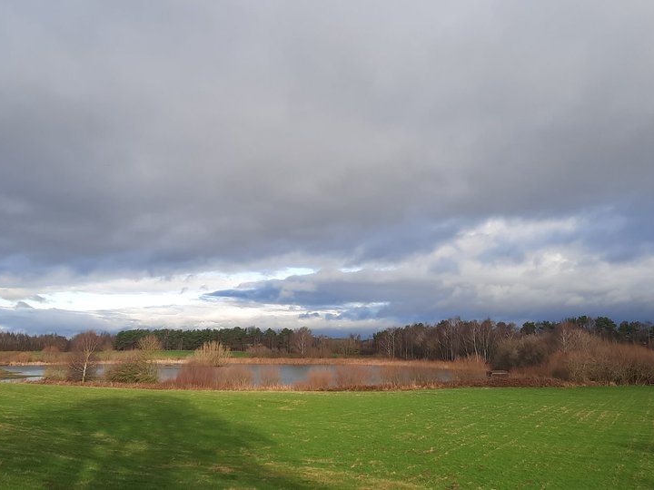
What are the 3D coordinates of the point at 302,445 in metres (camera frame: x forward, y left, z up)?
(22.36, 1.17, -9.03)

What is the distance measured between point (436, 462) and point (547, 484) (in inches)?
155

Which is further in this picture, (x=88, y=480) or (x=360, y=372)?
(x=360, y=372)

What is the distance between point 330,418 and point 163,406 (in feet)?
36.8

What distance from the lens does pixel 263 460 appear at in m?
18.8

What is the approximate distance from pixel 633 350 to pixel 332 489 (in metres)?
80.0

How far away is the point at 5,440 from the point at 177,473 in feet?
22.0

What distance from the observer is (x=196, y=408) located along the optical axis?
3293 centimetres

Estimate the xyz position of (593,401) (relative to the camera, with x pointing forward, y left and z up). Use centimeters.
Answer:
(4920, -2453, -1469)

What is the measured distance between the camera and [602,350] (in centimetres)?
7904

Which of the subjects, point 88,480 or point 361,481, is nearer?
point 88,480

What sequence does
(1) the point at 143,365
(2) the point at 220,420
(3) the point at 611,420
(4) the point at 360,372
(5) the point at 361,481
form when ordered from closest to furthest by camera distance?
(5) the point at 361,481, (2) the point at 220,420, (3) the point at 611,420, (1) the point at 143,365, (4) the point at 360,372

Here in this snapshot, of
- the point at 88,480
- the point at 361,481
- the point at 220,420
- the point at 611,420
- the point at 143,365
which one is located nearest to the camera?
the point at 88,480

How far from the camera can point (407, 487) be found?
15.6 m

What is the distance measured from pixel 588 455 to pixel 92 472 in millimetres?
19745

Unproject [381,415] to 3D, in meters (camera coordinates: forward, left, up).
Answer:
(33.70, -3.50, -11.39)

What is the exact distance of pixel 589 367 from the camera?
76.6 m

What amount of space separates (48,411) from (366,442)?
1725 cm

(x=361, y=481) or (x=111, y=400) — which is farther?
(x=111, y=400)

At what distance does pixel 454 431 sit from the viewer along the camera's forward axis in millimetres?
27481

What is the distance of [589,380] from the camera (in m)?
75.8

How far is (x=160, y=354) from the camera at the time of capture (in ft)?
215

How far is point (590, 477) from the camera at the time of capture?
18.4 m
